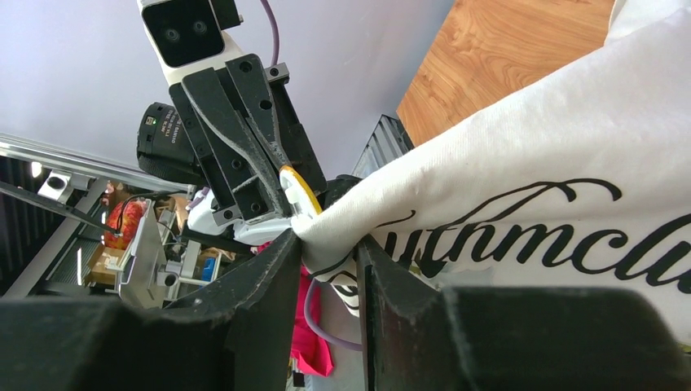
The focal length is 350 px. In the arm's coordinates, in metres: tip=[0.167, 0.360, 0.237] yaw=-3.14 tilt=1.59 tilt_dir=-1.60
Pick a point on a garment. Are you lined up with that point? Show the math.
Garment: at (539, 199)
Going straight down, the gripper lands at: (651, 319)
Gap right in the picture ~ 0.056 m (measured parallel to the ground, though from here the point appears left of the landing spot)
Gap up in the picture ~ 0.000 m
Picture right, in the arm's axes = (cos(yaw), sin(yaw)) = (cos(-3.14), sin(-3.14)) = (-1.000, -0.002)
Picture up, in the arm's axes = (-sin(yaw), cos(yaw)) = (0.002, -1.000)
Move = gap right * picture right + gap up * picture up = 0.056 * (-1.000, -0.002) + 0.000 * (0.002, -1.000) = (-0.056, 0.000) m
New position = tip + move = (0.167, 0.360) + (-0.056, 0.000) = (0.111, 0.360) m
Distance to move = sqrt((-0.056)**2 + 0.000**2) = 0.056 m
Lined up (within 0.02 m)? 0.056 >= 0.02, so no
